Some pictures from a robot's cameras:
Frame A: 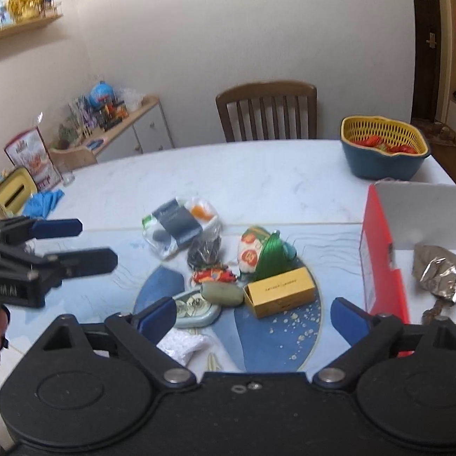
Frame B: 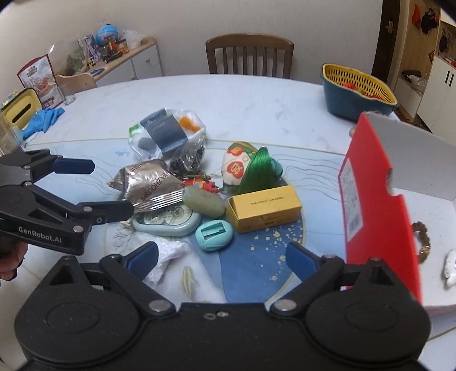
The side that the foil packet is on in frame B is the left.
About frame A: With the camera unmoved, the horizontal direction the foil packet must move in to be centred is left.
